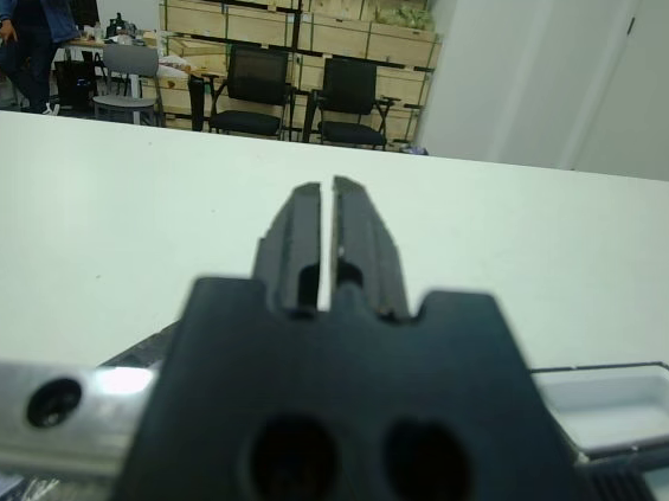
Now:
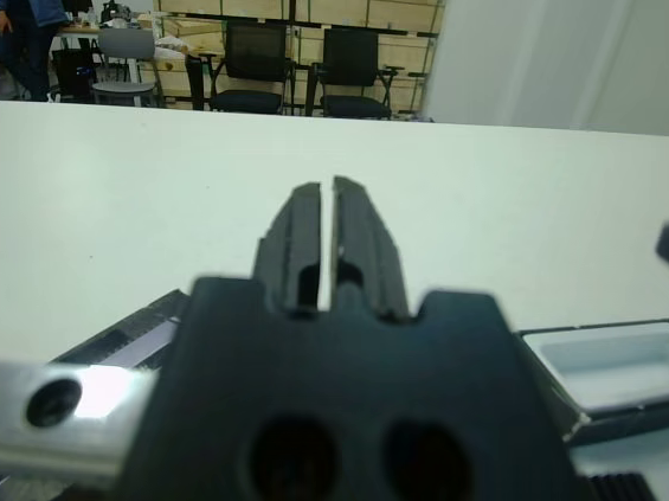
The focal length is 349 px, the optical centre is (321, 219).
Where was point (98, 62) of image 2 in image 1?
[100, 75]
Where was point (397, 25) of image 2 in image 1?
[395, 58]
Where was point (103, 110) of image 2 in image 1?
[104, 125]
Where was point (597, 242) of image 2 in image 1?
[589, 281]
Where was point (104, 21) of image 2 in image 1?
[109, 37]
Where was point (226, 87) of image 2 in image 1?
[227, 107]
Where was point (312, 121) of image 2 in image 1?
[308, 145]
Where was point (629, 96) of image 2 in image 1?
[615, 138]
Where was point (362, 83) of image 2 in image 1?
[360, 111]
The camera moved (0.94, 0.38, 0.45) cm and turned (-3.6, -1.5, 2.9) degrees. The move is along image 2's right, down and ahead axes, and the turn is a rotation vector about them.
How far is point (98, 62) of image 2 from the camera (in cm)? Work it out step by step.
Same point in image 1: (100, 75)
Lens distortion: small
With the camera's turn undone = (100, 75) rotated by (3.6, 1.5, -2.9) degrees = (99, 63)
Parallax in x = 99 - 98 = 1 px, too small to triangulate
Estimated depth ~ 282.5 cm
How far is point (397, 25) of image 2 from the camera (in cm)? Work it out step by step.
Same point in image 1: (395, 58)
Lens distortion: small
With the camera's turn undone = (395, 58) rotated by (3.6, 1.5, -2.9) degrees = (398, 26)
Parallax in x = 398 - 397 = 1 px, too small to triangulate
Estimated depth ~ 233.1 cm
